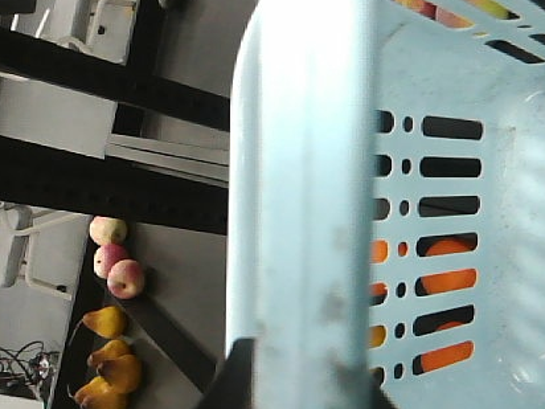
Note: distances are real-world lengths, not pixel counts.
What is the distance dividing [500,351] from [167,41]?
53.96 inches

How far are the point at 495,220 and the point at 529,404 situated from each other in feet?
0.278

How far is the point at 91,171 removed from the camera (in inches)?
30.62

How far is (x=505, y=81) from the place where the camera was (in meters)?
0.287

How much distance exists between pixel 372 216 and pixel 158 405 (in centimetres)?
129.2

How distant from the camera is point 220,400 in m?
0.090

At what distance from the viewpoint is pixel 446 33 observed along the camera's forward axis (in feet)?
0.853

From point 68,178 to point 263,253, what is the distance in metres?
0.723

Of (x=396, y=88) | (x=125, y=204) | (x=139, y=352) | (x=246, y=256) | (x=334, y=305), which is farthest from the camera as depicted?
(x=139, y=352)

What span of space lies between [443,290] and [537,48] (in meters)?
0.120

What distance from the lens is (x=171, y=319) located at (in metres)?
1.306

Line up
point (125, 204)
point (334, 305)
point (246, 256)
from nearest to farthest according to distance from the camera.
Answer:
point (334, 305) → point (246, 256) → point (125, 204)

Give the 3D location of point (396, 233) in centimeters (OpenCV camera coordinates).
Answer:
(5.7, 1.3, 29.8)

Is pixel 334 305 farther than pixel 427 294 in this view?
No

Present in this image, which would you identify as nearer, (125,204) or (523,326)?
(523,326)

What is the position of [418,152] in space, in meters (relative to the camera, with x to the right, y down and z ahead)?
(0.068, -0.024, 0.304)

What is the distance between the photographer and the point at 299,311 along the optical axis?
7.1 centimetres

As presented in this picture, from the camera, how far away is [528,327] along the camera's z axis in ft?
0.978

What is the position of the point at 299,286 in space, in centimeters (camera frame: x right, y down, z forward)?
(0.3, 0.9, 7.1)

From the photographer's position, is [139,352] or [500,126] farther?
[139,352]

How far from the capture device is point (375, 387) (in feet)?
0.284

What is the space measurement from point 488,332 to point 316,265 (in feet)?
0.885

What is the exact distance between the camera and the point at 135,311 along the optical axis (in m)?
1.367
